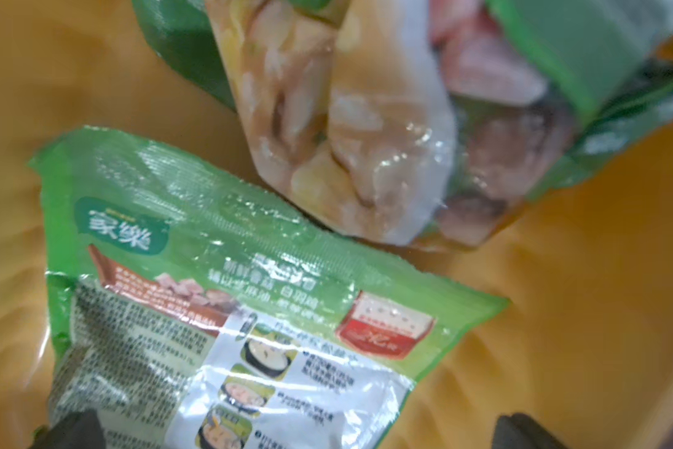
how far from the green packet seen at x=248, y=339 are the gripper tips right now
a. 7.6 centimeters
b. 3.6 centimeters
b

